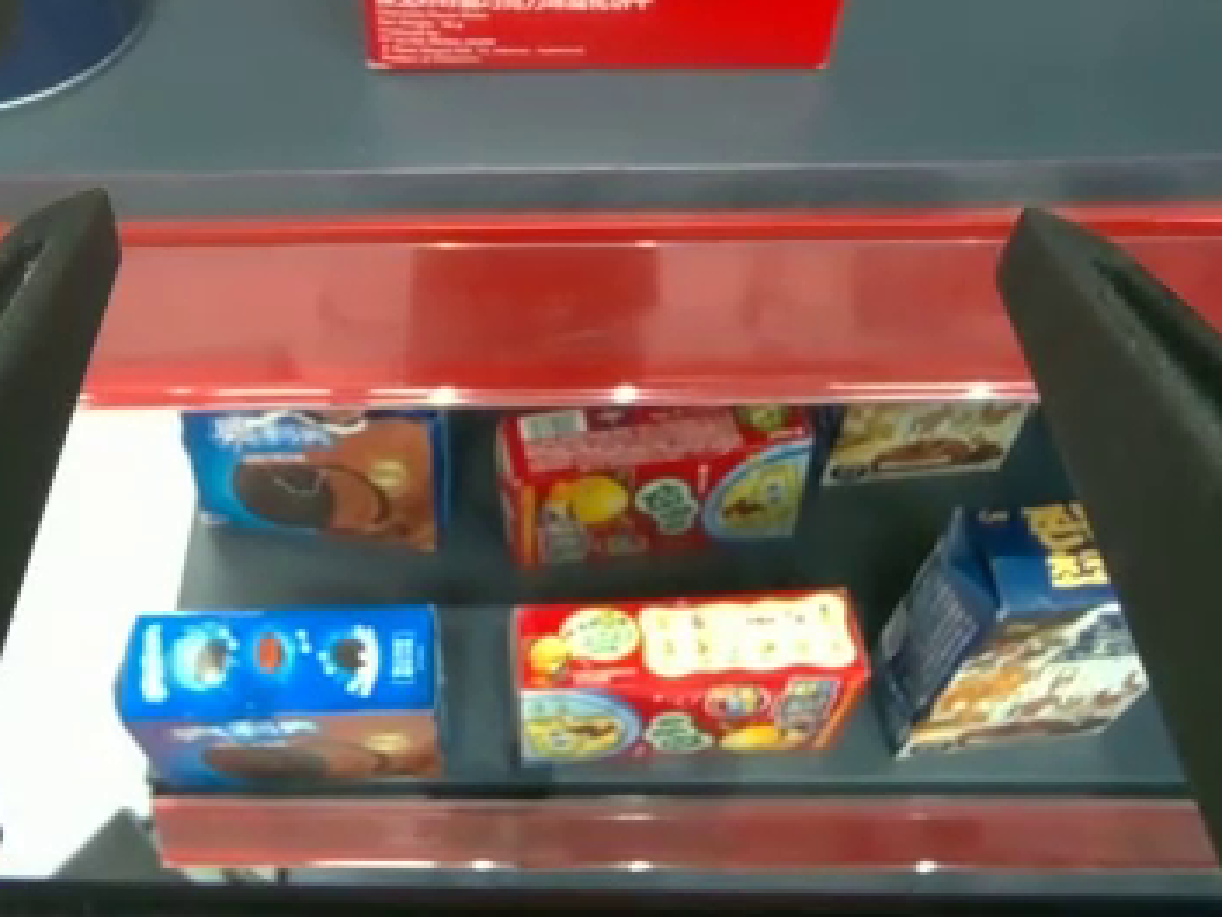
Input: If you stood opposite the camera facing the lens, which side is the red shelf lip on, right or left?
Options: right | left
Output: right
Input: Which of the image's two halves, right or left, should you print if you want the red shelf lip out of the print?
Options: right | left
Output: right
